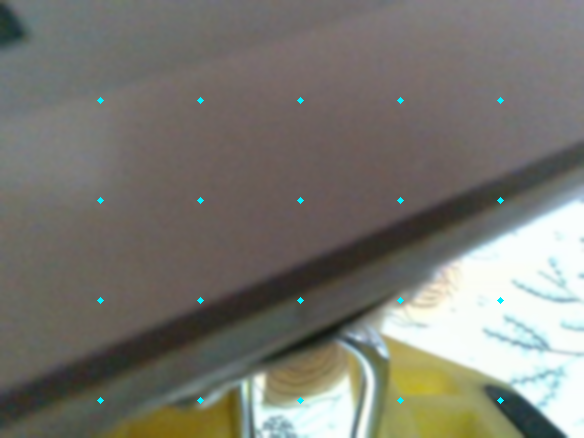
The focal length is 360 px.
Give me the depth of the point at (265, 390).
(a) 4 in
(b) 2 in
(a) 4 in
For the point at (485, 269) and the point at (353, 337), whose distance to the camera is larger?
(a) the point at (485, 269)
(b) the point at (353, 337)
(a) the point at (485, 269)
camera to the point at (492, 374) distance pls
4 in.
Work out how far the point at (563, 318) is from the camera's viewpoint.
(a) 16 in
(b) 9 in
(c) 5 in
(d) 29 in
(c) 5 in
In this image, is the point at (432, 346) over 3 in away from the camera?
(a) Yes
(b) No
(a) Yes
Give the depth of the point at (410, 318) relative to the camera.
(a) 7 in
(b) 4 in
(b) 4 in
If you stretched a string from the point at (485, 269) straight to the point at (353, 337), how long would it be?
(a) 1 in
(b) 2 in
(b) 2 in
